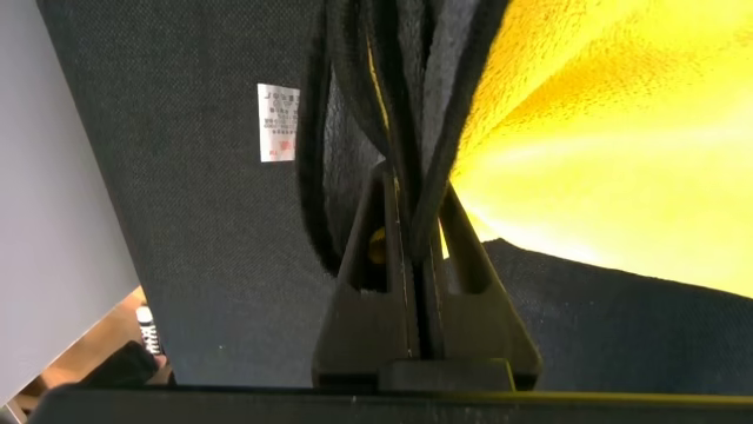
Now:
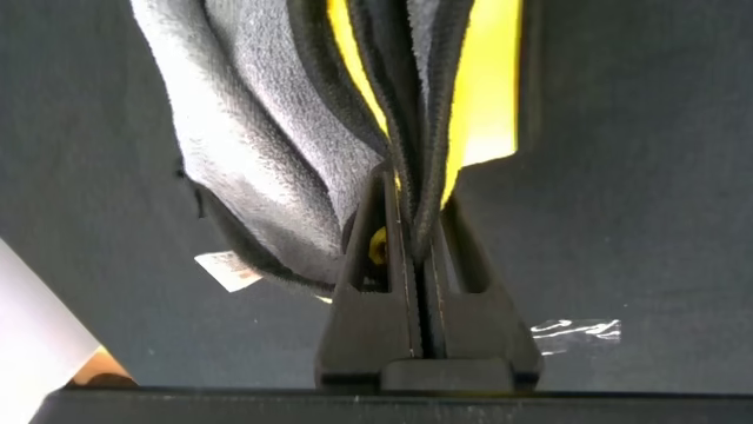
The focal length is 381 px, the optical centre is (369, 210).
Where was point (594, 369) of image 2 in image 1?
out of view
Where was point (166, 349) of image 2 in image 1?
[254, 356]
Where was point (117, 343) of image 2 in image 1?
[185, 327]
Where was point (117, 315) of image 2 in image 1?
[210, 298]
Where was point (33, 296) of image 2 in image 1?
[86, 231]
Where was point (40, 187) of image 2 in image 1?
[207, 115]
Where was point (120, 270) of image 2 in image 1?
[256, 253]
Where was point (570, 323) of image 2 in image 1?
out of view
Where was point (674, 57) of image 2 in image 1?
out of view
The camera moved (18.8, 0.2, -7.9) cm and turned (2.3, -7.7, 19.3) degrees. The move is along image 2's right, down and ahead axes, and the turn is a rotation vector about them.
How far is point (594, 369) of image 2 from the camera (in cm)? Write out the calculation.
Same point in image 1: out of view, so can't triangulate
Depth by eye ≈ 27.7 cm
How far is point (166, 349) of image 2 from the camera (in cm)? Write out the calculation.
Same point in image 1: (254, 356)
Lens distortion: small
Without the rotation = (254, 356) rotated by (-2.3, 7.7, -19.3) degrees = (362, 392)
Parallax in x = 362 - 166 = 196 px
Pixels from centre = 362 - 369 = -7 px
Depth = (focal length * move right - pixels from centre * move ahead) / parallax = (381 * 18.8 - (-7) * (-7.9)) / 196 = (7162.8 - 55.3) / 196 = 7107.5 / 196 = 36.3 cm
